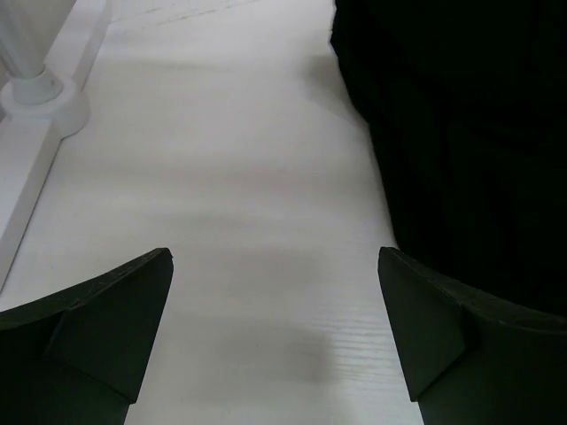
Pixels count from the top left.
Say which is nearer to the lens: the spot at (x=309, y=330) or the spot at (x=143, y=220).

spot at (x=309, y=330)

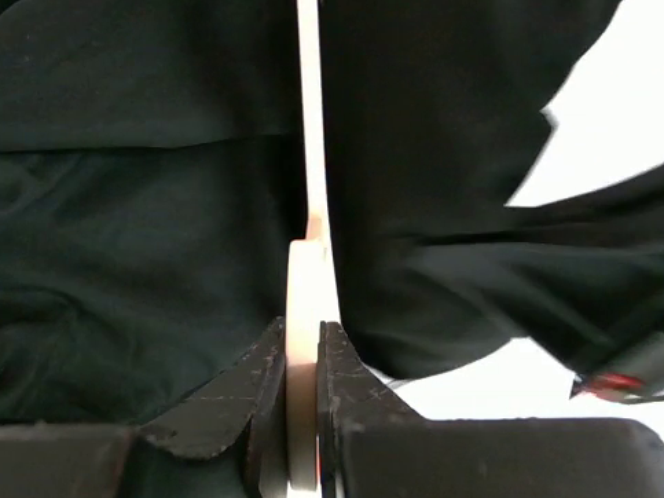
Say which is nearer to the lens: the spot at (x=106, y=134) or the spot at (x=652, y=222).

spot at (x=652, y=222)

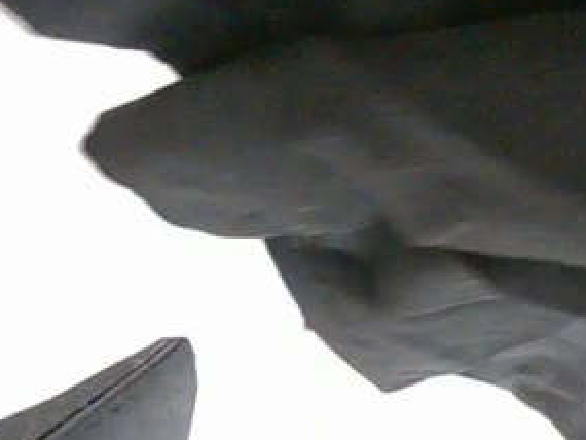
Say which is nearer to the lens: the spot at (x=531, y=101) or the spot at (x=297, y=124).

spot at (x=531, y=101)

